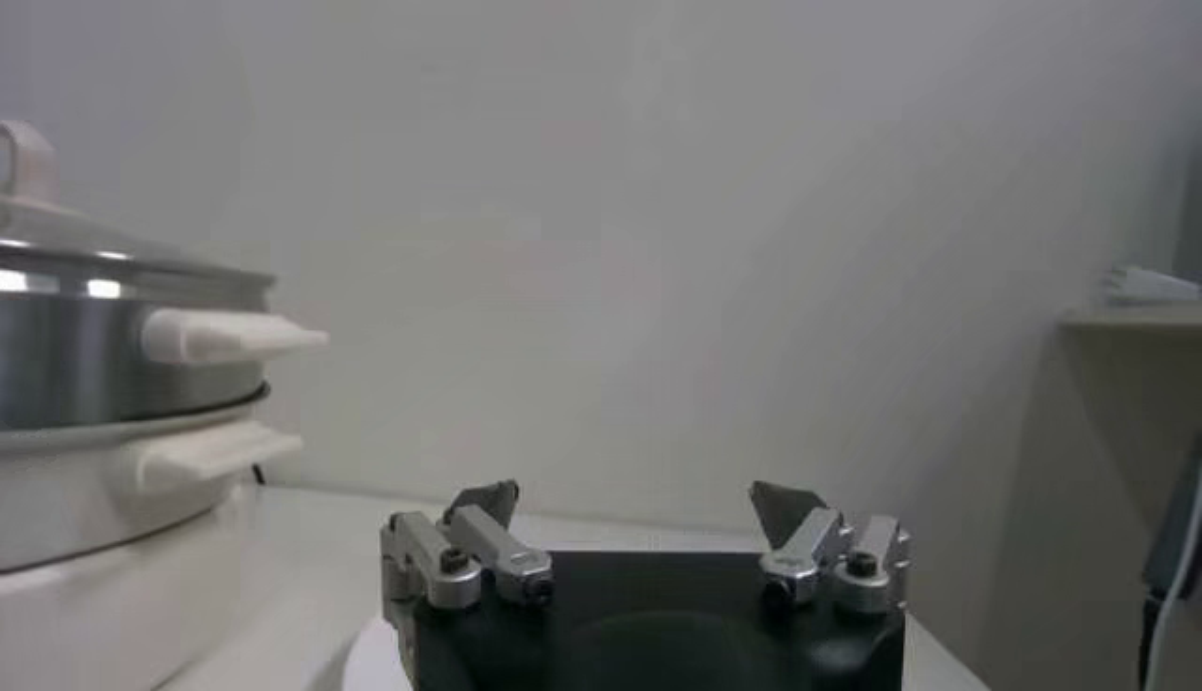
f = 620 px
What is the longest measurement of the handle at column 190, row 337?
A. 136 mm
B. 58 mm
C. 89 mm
C
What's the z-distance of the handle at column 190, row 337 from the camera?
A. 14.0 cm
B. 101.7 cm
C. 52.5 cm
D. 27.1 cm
D
